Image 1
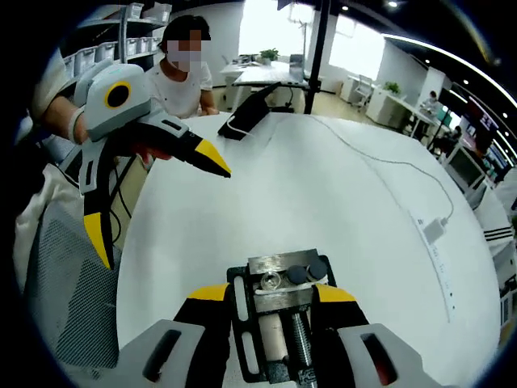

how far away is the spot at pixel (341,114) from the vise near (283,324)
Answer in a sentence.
Measured in 3D, the distance from the vise near (283,324) to the spot at pixel (341,114) is 346.1 centimetres.
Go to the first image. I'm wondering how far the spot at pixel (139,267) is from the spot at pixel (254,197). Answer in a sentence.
The segment joining the spot at pixel (254,197) and the spot at pixel (139,267) has a length of 22.1 centimetres.
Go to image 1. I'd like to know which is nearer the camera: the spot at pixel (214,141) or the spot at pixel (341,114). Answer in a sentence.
From the camera's viewpoint, the closer of the spot at pixel (214,141) and the spot at pixel (341,114) is the spot at pixel (214,141).
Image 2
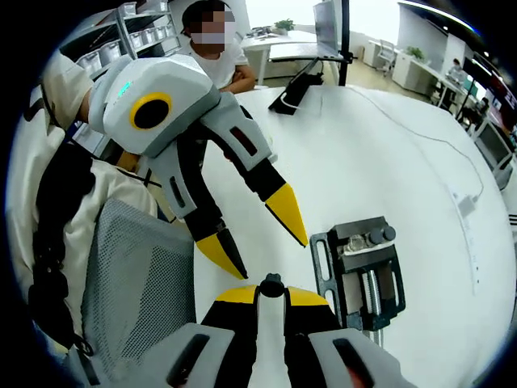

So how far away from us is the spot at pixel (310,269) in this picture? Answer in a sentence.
Along the camera's viewing axis, the spot at pixel (310,269) is 22.3 centimetres out.
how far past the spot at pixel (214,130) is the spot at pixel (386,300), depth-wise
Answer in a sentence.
Subtracting the depth of the spot at pixel (214,130) from that of the spot at pixel (386,300) gives 4.6 centimetres.
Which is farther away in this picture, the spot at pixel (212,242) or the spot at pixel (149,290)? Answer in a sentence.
Of the two, the spot at pixel (212,242) and the spot at pixel (149,290), the farther is the spot at pixel (149,290).
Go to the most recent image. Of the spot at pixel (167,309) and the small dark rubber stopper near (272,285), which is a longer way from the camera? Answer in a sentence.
Of the spot at pixel (167,309) and the small dark rubber stopper near (272,285), the more remote from the camera is the spot at pixel (167,309).
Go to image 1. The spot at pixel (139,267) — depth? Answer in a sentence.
Seen from the camera, the spot at pixel (139,267) lies at a depth of 18.8 centimetres.
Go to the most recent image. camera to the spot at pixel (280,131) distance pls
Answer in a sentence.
Seen from the camera, the spot at pixel (280,131) lies at a depth of 36.6 centimetres.
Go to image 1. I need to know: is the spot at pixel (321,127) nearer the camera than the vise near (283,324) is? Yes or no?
no
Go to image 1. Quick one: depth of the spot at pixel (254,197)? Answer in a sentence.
The z-distance from the camera to the spot at pixel (254,197) is 28.8 centimetres.
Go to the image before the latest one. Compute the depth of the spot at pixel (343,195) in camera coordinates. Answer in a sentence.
The spot at pixel (343,195) is at a depth of 30.7 centimetres.
